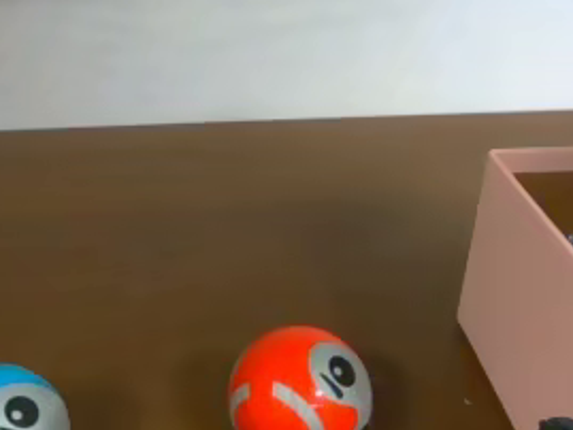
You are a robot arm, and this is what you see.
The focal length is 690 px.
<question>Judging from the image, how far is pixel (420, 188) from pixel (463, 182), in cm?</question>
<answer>~3.5 centimetres</answer>
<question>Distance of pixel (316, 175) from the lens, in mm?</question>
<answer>~539 millimetres</answer>
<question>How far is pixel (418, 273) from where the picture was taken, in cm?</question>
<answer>~43.4 centimetres</answer>
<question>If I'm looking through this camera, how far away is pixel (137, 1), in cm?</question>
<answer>~55.9 centimetres</answer>
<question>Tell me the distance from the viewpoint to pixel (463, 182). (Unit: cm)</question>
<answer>~53.6 centimetres</answer>
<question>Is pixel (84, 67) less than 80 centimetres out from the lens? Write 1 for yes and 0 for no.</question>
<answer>1</answer>
